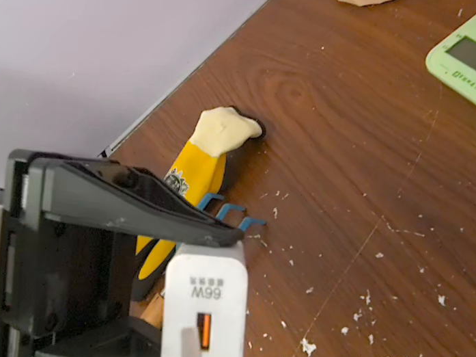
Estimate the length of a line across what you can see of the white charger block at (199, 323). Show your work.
True size ≈ 2.9 cm
Edge pixels: (163, 322), (245, 326)
Size in the image = √((245 − 163)² + (326 − 322)²) = 82 px
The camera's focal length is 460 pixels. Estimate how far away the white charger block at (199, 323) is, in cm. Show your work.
Depth = focal length × true size ÷ size in the image = 460 × 2.9 ÷ 82 = 16.3 cm
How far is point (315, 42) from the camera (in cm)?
55.2
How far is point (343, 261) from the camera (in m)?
0.384
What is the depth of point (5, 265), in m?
0.204
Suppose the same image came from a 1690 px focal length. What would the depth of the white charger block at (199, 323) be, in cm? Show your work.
Depth = focal length × true size ÷ size in the image = 1690 × 2.9 ÷ 82 = 59.8 cm
